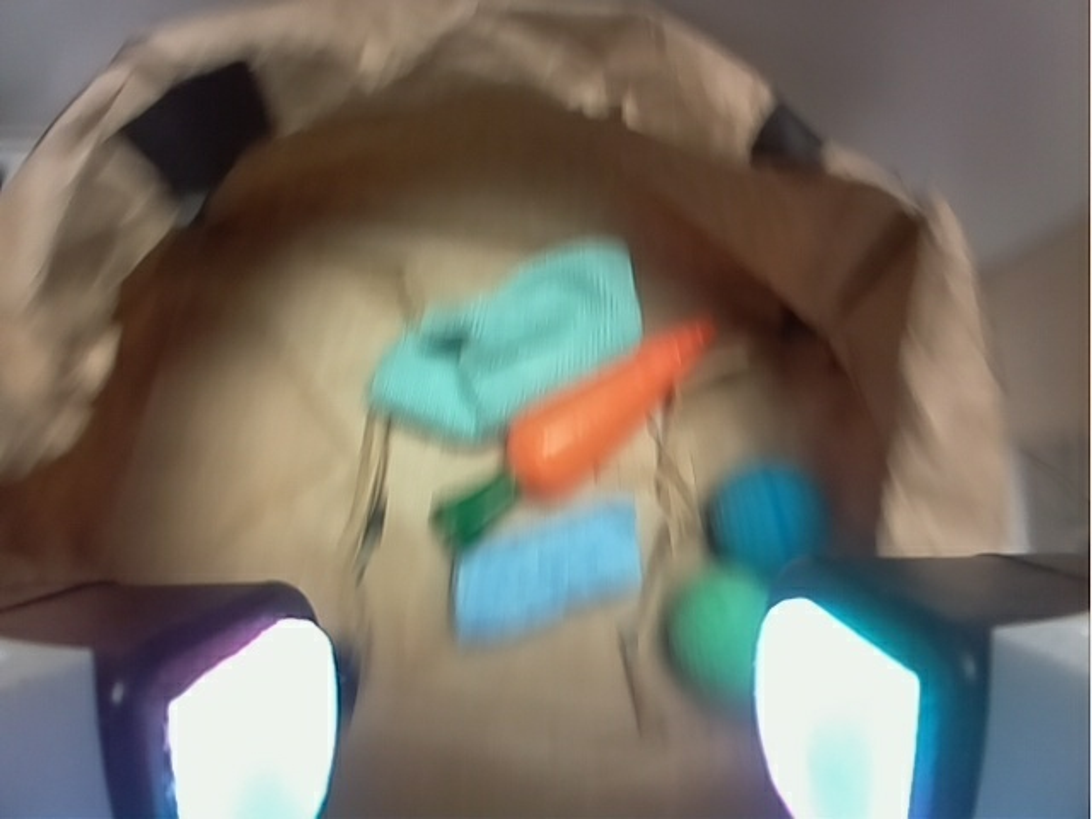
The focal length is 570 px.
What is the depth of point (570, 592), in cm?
18.4
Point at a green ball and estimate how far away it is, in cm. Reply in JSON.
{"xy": [714, 618], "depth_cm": 17.0}
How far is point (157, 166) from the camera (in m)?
0.134
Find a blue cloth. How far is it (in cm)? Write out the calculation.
Pixel: (524, 579)
Edges: (454, 602), (637, 544)
Span in the image = sqrt((637 - 454)^2 + (602 - 544)^2) = 192 px
Real span: about 6.4 cm
Distance from the camera = focal length * real span / span in the image = 570 * 6.4 / 192 = 19.0 cm
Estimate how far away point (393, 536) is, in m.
0.191
